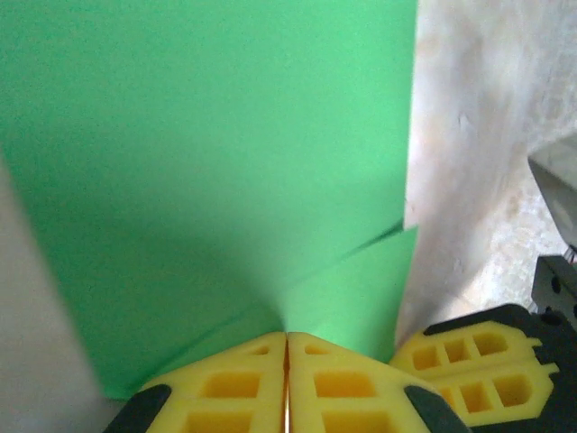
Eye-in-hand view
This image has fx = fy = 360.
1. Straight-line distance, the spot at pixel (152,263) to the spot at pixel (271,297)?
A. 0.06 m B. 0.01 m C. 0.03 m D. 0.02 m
C. 0.03 m
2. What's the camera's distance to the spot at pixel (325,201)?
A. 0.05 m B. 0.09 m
B. 0.09 m
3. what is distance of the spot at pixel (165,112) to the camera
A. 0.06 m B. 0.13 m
A. 0.06 m
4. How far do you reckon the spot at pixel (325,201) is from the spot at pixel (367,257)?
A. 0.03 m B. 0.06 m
A. 0.03 m
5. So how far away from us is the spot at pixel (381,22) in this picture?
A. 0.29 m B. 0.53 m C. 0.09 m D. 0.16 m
C. 0.09 m
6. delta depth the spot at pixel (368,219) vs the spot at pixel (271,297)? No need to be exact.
0.02 m
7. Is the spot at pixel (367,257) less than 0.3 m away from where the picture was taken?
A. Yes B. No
A. Yes
